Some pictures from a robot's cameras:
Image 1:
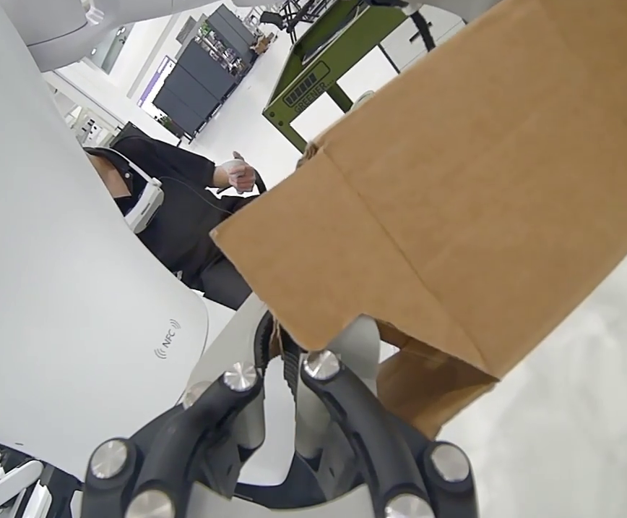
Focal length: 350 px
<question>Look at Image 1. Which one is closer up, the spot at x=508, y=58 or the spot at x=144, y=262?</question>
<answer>the spot at x=508, y=58</answer>
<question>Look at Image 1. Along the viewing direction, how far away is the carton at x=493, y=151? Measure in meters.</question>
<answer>around 0.108 m</answer>
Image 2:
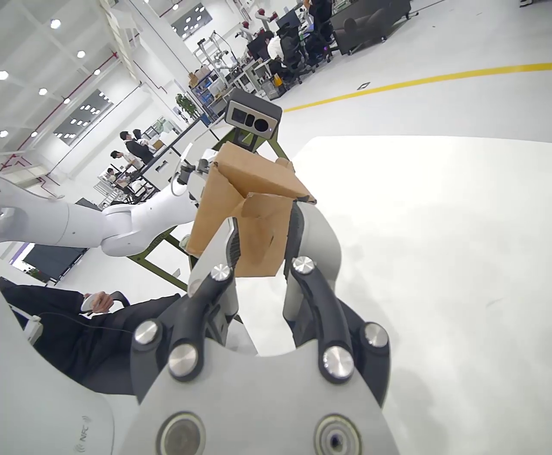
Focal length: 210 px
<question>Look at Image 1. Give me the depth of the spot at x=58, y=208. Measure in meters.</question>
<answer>around 0.237 m</answer>
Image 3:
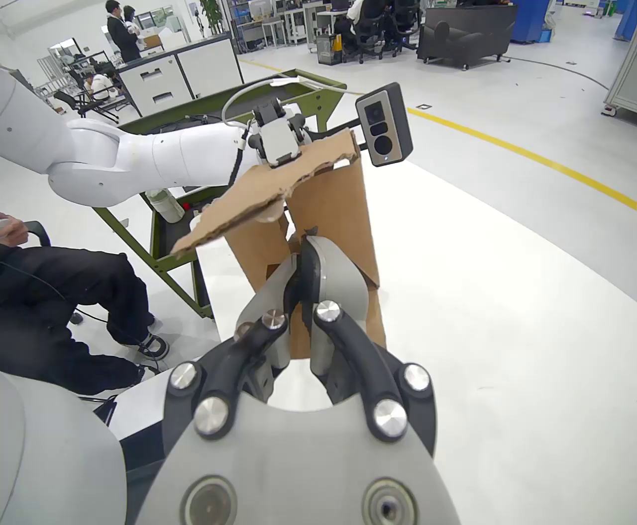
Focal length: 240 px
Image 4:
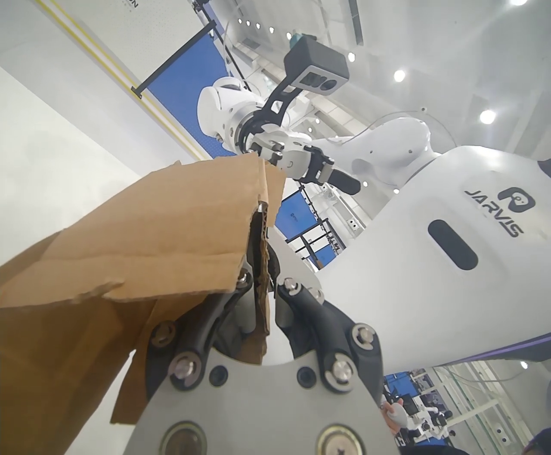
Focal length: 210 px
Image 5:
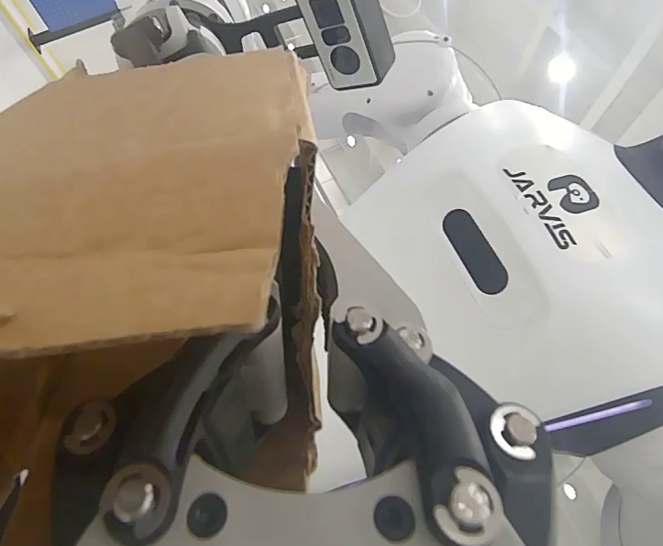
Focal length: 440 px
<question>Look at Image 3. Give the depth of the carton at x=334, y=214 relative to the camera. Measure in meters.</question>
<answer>around 0.128 m</answer>
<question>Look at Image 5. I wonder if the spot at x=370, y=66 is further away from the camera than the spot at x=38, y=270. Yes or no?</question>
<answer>yes</answer>
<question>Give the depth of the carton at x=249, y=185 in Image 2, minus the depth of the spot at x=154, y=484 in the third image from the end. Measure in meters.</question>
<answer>0.109 m</answer>
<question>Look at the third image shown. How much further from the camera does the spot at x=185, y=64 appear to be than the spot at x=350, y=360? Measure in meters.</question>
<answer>around 1.219 m</answer>
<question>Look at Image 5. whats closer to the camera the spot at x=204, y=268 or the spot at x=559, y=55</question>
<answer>the spot at x=204, y=268</answer>
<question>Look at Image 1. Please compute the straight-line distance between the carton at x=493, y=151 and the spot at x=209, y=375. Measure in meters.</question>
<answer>around 0.106 m</answer>
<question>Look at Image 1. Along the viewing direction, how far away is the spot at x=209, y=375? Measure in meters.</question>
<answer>around 0.091 m</answer>
